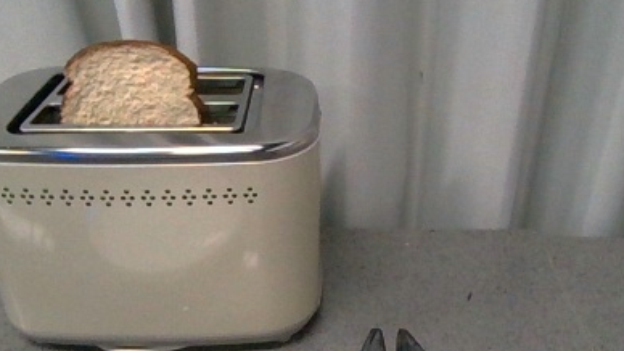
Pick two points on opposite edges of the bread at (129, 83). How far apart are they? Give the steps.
True span: about 8.7 cm
Opposite edges: (69, 83), (195, 83)
Apparent span = 195 - 69 = 126 px
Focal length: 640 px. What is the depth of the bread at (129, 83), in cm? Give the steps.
Depth = focal length * true span / apparent span = 640 * 8.7 / 126 = 44.2 cm
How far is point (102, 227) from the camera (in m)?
0.432
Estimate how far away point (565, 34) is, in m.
0.592
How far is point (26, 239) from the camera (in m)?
0.440
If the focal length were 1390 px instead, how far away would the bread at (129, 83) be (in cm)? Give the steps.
Depth = focal length * true span / apparent span = 1390 * 8.7 / 126 = 96.0 cm
